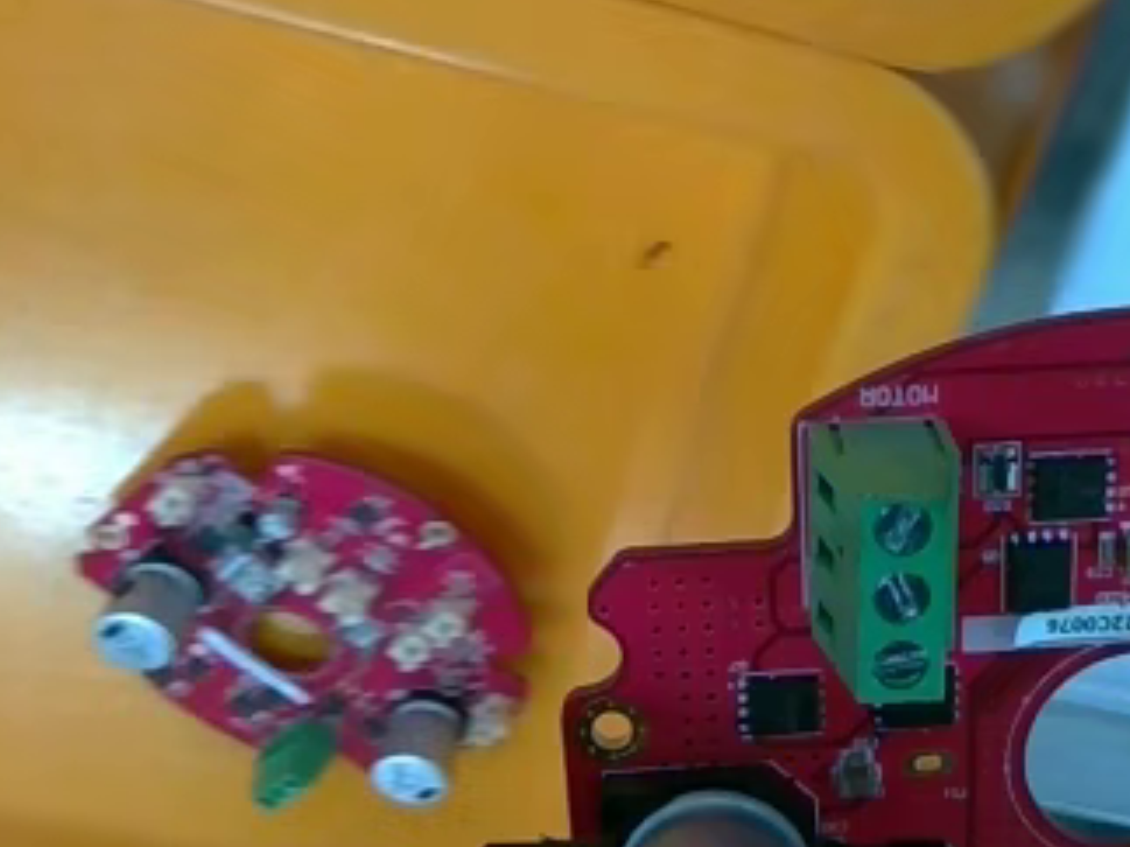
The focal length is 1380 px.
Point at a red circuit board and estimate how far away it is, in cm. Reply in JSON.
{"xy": [386, 593], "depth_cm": 27.7}
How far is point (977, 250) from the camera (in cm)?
19.1
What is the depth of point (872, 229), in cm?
19.0
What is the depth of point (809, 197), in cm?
25.4
